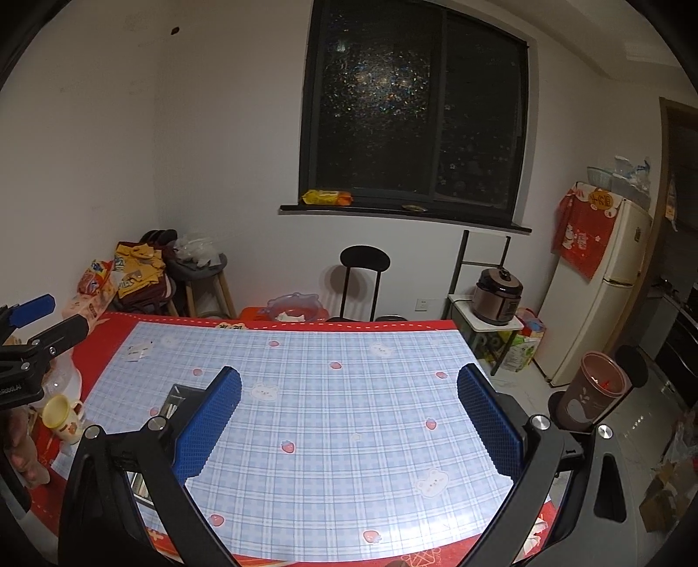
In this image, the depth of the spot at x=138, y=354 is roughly fifty-eight centimetres.
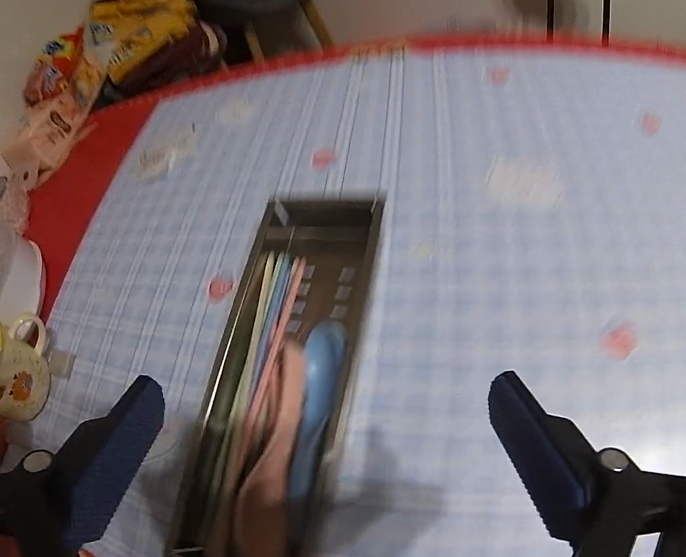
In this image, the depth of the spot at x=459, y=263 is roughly thirty centimetres.
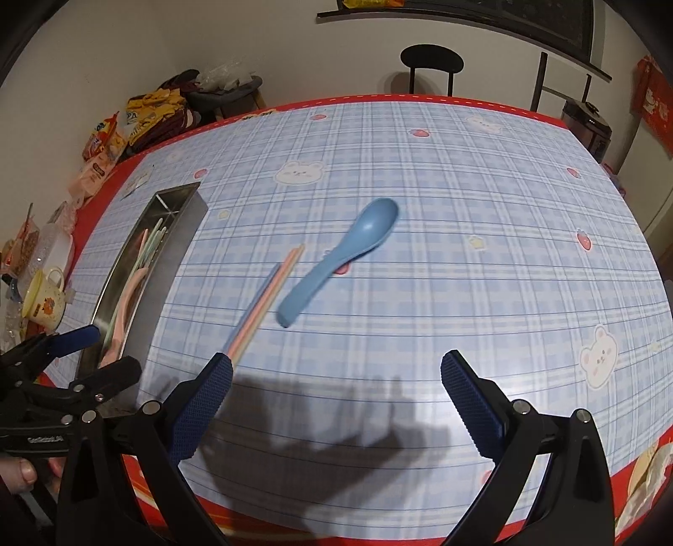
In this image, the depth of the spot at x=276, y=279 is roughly twenty-three centimetres.
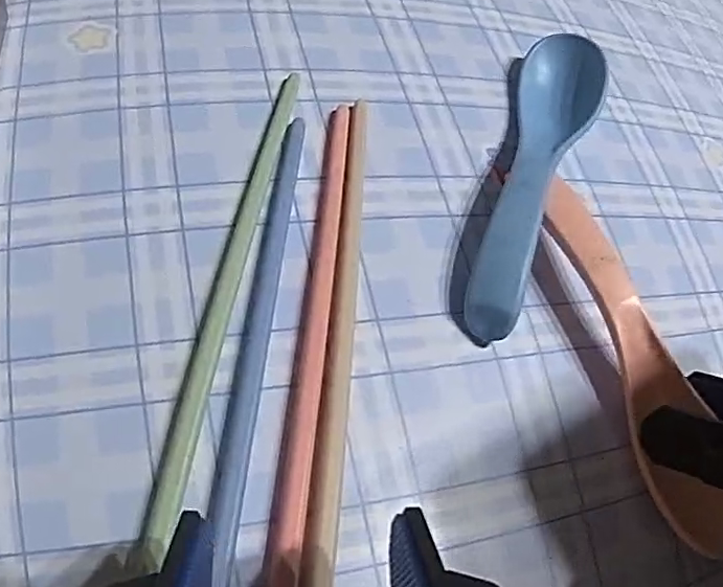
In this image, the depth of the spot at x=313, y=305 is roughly eighteen centimetres.
